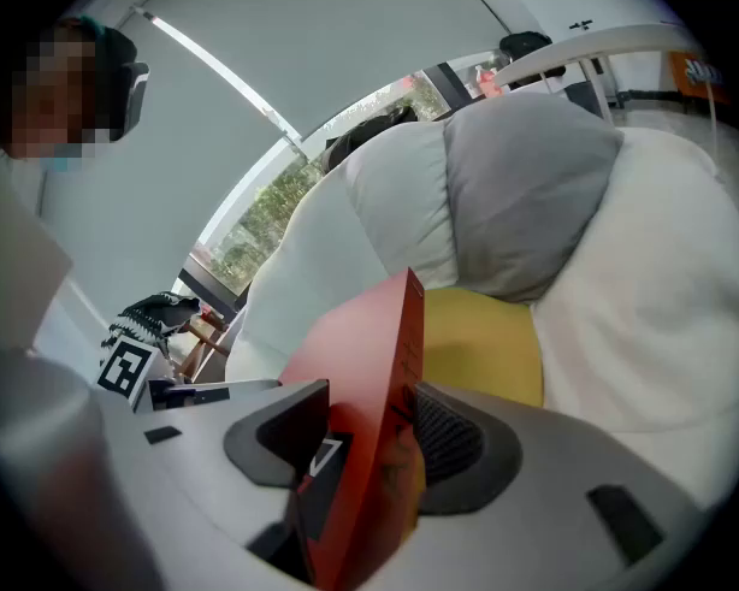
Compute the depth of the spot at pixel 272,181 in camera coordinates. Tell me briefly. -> Its depth is about 77.0 centimetres.
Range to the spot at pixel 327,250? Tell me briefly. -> 39.8 centimetres, roughly.
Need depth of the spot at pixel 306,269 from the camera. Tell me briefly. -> The camera is 42.5 centimetres from the spot at pixel 306,269.
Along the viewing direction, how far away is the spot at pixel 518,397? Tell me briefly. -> Maybe 12.4 centimetres.
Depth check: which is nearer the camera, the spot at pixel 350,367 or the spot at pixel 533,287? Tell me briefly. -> The spot at pixel 350,367 is the nearer one.
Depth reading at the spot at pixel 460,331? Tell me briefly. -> That's 21.9 centimetres.
